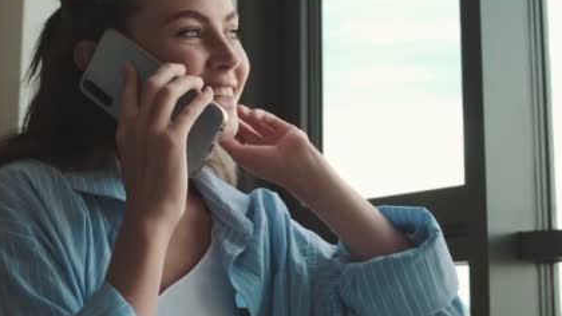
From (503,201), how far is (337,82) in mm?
853

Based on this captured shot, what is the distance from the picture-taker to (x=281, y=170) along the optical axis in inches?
56.6

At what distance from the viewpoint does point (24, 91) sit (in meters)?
2.88

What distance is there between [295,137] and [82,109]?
1.11ft

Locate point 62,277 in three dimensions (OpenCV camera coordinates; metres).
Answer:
(-0.27, 0.15, 1.16)

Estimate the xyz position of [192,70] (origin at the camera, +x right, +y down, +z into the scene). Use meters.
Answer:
(-0.13, -0.13, 1.38)

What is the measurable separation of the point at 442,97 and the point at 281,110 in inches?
28.4

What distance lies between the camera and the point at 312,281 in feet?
4.62

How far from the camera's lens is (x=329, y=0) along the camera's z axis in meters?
2.77

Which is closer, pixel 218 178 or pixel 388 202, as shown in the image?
pixel 218 178

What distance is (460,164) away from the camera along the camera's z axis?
2188 millimetres

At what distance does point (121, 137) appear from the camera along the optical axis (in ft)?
4.00

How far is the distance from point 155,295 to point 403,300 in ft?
1.17

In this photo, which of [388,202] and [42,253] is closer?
[42,253]

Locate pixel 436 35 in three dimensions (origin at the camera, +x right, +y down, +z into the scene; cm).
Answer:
(38, -30, 230)

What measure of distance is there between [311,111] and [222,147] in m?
1.27

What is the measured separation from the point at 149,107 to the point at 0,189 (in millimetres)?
222

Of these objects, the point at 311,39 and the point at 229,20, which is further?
the point at 311,39

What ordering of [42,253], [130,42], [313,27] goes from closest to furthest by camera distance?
[42,253], [130,42], [313,27]

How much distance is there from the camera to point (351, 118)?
2.63 m

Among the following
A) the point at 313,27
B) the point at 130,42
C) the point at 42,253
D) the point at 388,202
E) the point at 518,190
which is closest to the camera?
the point at 42,253

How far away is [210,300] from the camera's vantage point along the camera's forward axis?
1339mm

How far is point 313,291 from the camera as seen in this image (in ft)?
4.58
